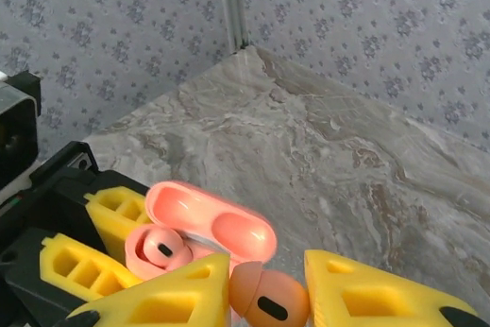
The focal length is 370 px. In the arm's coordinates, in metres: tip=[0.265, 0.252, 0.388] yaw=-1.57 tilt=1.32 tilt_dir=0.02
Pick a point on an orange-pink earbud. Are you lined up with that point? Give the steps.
Orange-pink earbud: pixel (268, 299)
Spot straight below the gripper: (268, 269)
Gap right in the image ≈ 0.000 m
Gap up in the image ≈ -0.009 m
Image right, in the arm's axes = (cos(yaw), sin(yaw)) = (cos(-1.57), sin(-1.57)) = (0.001, -1.000)
Image up, in the arm's axes = (-sin(yaw), cos(yaw)) = (1.000, 0.001)
Move = gap right × image right + gap up × image up = 0.000 × (0.001, -1.000) + (-0.009) × (1.000, 0.001) = (-0.009, 0.000) m
Goal = tip + move = (0.265, 0.252) + (-0.009, 0.000) = (0.256, 0.252) m
Length of the move = √((-0.009)² + 0.000²) = 0.009 m
Lined up (within 0.02 m)? 0.009 < 0.02, so yes
